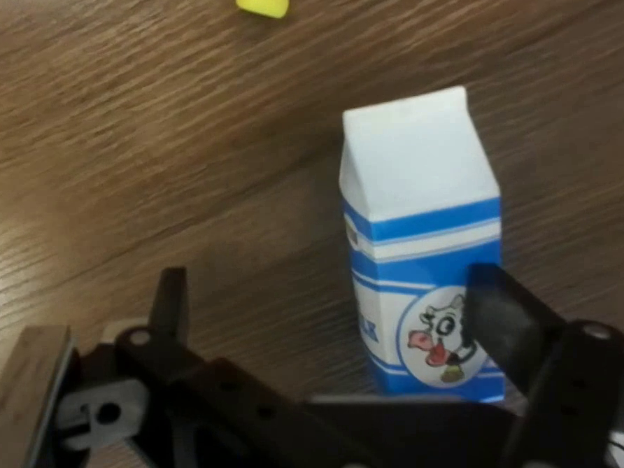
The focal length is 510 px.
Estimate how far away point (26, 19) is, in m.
0.17
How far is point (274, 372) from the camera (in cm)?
22.2
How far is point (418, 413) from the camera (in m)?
0.09
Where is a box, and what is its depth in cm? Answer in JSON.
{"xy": [429, 250], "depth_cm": 15.0}
